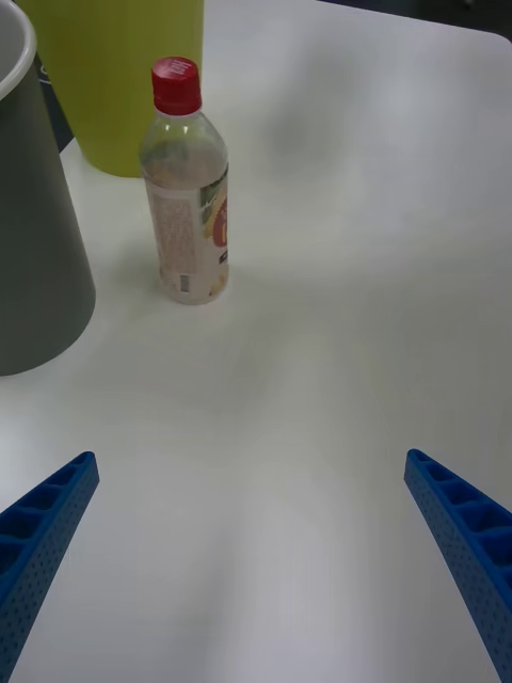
1. I need the width of the bottle @ (184, 167).
6.1 centimetres
2. Give me the longest visible dimension of the bottle @ (184, 167).
21.1 centimetres
